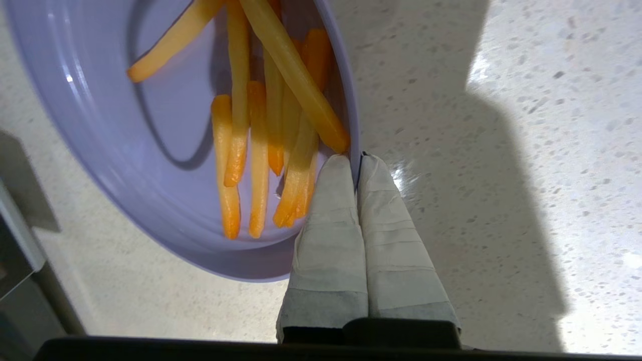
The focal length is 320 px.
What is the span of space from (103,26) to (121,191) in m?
0.10

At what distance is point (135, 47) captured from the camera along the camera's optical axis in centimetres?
18.1

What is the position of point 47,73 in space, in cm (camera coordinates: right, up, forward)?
(-15.0, 5.9, 17.4)

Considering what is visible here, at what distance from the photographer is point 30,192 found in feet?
0.87

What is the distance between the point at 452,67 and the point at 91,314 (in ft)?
1.48

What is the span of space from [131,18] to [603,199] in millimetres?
275

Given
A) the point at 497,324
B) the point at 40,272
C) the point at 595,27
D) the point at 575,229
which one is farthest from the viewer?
the point at 40,272

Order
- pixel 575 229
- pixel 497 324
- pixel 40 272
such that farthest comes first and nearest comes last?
pixel 40 272, pixel 497 324, pixel 575 229

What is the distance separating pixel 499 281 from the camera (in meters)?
0.23

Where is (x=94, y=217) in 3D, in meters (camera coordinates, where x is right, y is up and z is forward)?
(-0.191, -0.030, 0.267)

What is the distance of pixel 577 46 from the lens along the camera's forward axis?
0.14m

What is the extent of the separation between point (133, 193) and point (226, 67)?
10.7 centimetres

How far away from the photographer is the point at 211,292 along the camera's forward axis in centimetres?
29.8

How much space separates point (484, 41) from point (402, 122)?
53mm

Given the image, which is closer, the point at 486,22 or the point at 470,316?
the point at 486,22

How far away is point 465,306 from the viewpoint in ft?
0.81

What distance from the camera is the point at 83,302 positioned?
0.36 meters

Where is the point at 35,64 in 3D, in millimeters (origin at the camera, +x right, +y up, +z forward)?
(-151, 61, 168)

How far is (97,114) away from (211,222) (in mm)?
96

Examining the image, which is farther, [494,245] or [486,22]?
[494,245]

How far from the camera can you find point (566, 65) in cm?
14.5

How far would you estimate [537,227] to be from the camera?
195mm
